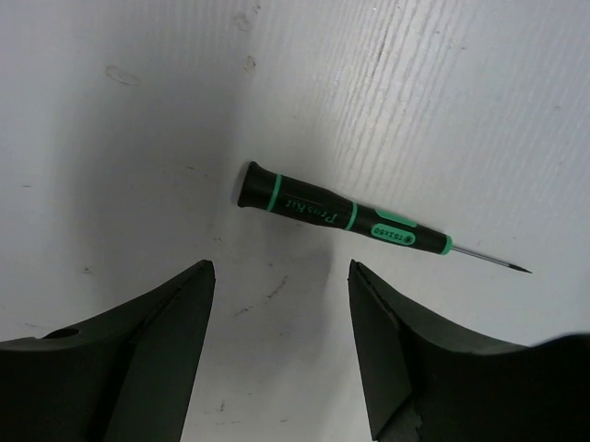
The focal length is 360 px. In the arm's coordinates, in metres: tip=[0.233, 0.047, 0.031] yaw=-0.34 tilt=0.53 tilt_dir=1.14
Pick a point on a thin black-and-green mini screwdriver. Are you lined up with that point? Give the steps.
Thin black-and-green mini screwdriver: pixel (267, 191)
Spot straight below the gripper: (279, 245)
Error right in the image ~ -0.005 m
Error up in the image ~ 0.029 m
Image right, in the arm's axes = (cos(yaw), sin(yaw)) = (cos(-0.34), sin(-0.34)) = (0.943, -0.333)
Image up, in the arm's axes = (-sin(yaw), cos(yaw)) = (0.333, 0.943)
Move = error right * image right + error up * image up = -0.005 * (0.943, -0.333) + 0.029 * (0.333, 0.943) = (0.005, 0.029) m
Target = tip + move = (0.233, 0.047) + (0.005, 0.029) = (0.238, 0.076) m
Length of the move = sqrt(0.005**2 + 0.029**2) = 0.029 m
Lined up (within 0.02 m)? 0.029 >= 0.02, so no
